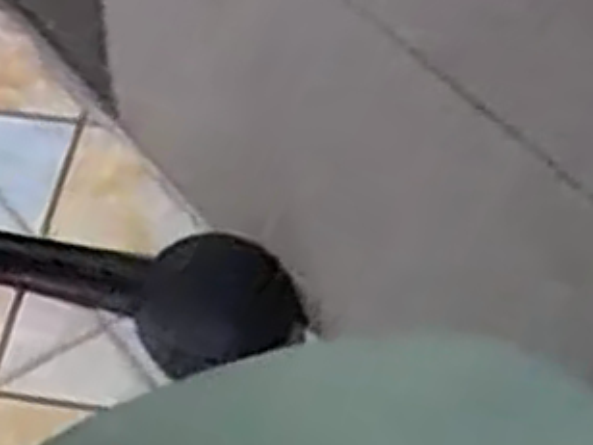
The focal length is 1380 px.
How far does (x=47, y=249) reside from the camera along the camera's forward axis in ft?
2.596

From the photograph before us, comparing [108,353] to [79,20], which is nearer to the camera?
[108,353]

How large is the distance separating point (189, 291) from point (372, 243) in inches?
5.31

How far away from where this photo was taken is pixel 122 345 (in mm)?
772

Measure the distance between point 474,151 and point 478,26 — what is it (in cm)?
6.0

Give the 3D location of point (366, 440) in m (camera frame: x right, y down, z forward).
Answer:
(0.024, 0.075, 0.479)

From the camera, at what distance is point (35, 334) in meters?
0.786

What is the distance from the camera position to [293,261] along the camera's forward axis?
728 millimetres

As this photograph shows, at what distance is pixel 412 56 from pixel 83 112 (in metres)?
0.346

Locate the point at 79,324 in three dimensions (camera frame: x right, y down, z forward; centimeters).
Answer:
(-12.3, 5.8, 78.2)

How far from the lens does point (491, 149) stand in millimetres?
590

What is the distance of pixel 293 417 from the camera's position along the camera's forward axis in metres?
0.483

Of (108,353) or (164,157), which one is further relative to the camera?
(164,157)

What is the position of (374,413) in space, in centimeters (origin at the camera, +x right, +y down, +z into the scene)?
(2.7, 6.6, 48.5)

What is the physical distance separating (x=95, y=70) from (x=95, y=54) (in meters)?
0.010

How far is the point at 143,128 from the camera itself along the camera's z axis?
0.868 metres

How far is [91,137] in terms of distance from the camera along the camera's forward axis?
880 mm

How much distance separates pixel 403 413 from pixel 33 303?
0.359m

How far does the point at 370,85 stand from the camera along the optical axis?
0.640m

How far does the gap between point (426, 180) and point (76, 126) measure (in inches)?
12.91

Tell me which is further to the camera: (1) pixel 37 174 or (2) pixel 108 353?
(1) pixel 37 174
